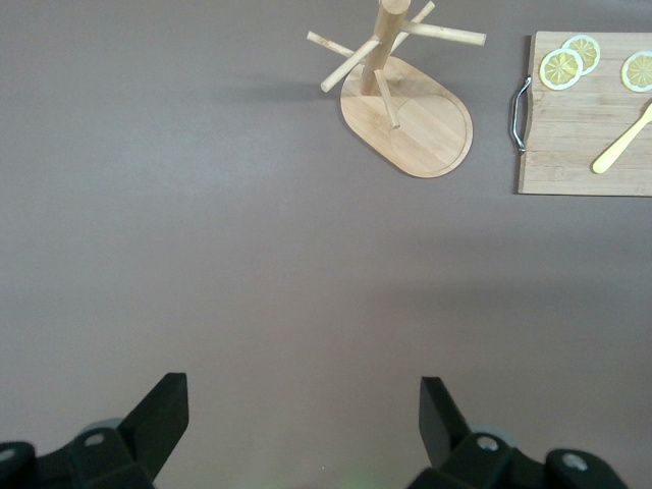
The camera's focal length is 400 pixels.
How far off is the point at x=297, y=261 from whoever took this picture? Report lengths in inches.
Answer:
26 inches.
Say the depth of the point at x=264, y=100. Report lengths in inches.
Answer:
24 inches.
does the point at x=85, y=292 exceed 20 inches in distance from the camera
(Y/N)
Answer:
Y.
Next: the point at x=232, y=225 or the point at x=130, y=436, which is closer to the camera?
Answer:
The point at x=130, y=436.
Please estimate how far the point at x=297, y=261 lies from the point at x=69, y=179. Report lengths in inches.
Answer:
15 inches.
